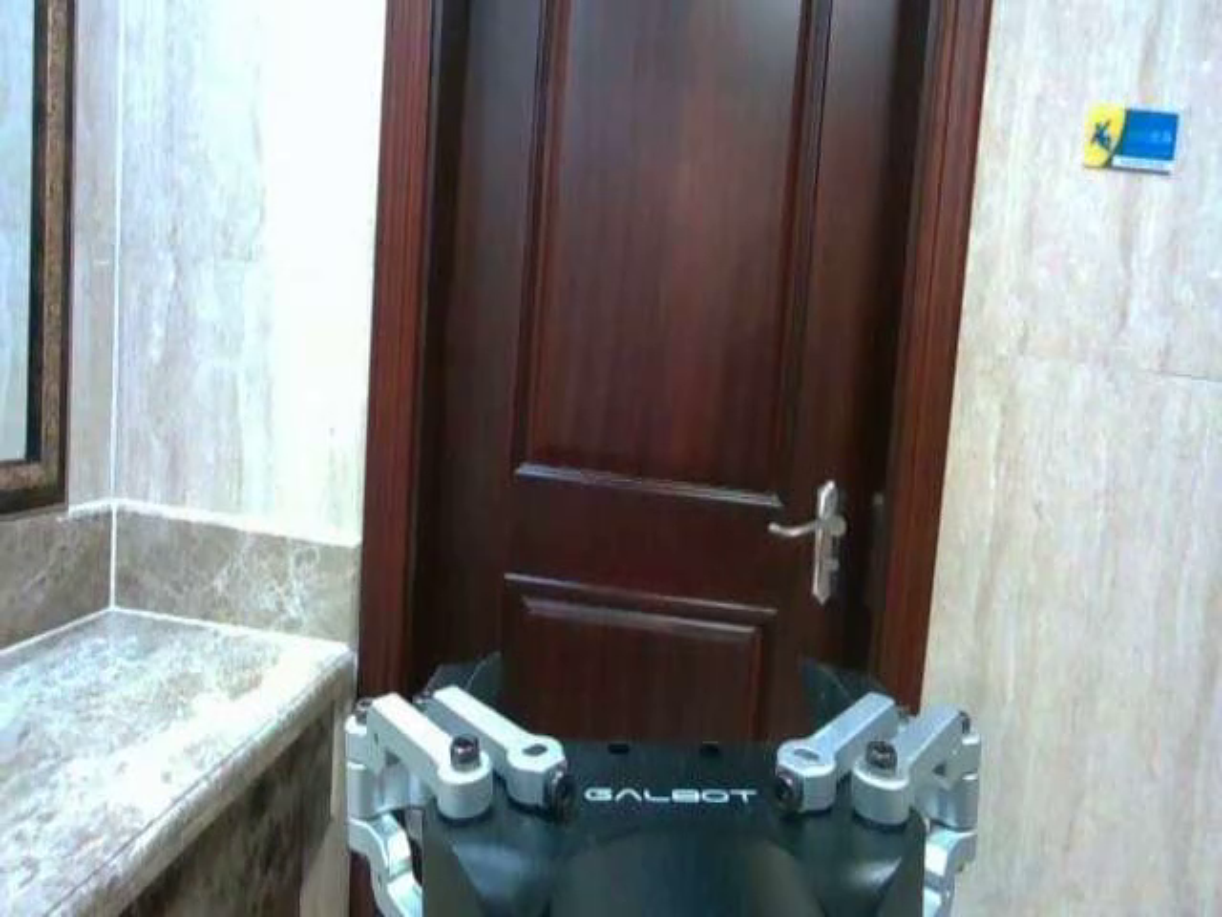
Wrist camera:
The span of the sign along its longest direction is 12.1 cm.
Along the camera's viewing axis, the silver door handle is 95.0 cm out.
